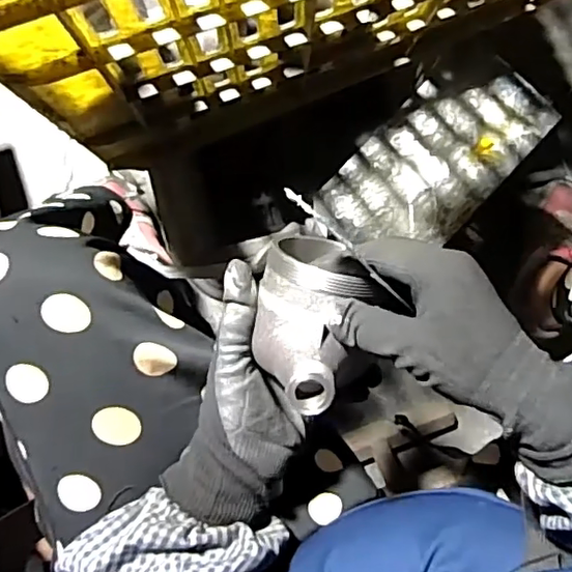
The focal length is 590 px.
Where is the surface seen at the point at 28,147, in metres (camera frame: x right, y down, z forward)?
(-0.357, -0.195, 0.860)

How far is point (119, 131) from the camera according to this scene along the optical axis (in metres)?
0.485

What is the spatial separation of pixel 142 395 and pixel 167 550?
9.4 cm

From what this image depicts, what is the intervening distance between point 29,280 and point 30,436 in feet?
0.315

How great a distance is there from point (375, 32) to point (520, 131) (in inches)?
7.24

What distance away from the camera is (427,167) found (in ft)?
1.816

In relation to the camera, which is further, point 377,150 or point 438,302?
point 377,150

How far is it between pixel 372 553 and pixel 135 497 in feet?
0.491

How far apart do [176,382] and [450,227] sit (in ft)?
0.966

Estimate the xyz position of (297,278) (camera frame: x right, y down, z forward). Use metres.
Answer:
(0.008, -0.005, 0.351)

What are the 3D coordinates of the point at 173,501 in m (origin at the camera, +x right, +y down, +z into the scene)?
(-0.065, 0.127, 0.364)

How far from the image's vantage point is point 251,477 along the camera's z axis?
1.217 ft

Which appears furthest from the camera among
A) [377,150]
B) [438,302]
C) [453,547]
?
[377,150]

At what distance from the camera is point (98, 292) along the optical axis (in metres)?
0.387

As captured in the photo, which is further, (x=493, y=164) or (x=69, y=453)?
(x=493, y=164)

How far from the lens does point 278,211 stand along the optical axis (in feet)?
2.749

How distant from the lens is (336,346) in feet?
1.106

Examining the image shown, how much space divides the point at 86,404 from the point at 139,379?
0.110 ft

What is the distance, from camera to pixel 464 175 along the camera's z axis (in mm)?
553

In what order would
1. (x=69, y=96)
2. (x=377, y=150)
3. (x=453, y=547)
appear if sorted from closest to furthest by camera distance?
(x=453, y=547) → (x=69, y=96) → (x=377, y=150)

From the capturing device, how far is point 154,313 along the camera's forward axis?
416 millimetres

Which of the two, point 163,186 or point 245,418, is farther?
point 163,186

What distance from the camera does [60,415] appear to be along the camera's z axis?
1.225 ft
